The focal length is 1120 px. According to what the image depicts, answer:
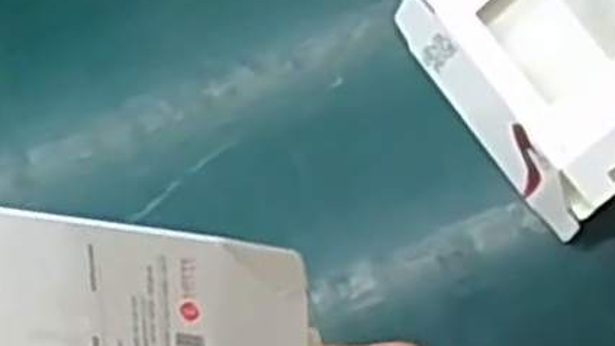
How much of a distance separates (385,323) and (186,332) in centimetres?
28.7

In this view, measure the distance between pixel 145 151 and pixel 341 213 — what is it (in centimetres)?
13.8

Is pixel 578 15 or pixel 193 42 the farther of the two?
pixel 193 42

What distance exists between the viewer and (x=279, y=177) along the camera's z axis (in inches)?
28.42

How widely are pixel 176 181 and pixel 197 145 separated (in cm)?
3.0

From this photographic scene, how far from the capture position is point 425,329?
2.213 ft

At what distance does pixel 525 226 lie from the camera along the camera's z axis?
69.1 centimetres

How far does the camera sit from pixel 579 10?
2.301 ft

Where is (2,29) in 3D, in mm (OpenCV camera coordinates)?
(-213, -99, 796)

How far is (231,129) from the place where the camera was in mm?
743

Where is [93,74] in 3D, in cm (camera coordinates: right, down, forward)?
(-14.5, -6.6, 77.2)

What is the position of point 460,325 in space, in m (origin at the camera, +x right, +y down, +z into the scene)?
(0.094, 0.093, 0.675)

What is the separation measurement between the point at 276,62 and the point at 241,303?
1.259 ft

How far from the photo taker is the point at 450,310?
2.220ft

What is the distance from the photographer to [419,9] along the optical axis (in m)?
0.73

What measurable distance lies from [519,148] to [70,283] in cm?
35.5

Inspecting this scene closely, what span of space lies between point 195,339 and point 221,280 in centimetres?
2.8

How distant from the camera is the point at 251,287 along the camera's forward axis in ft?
1.30

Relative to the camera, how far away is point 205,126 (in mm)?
746
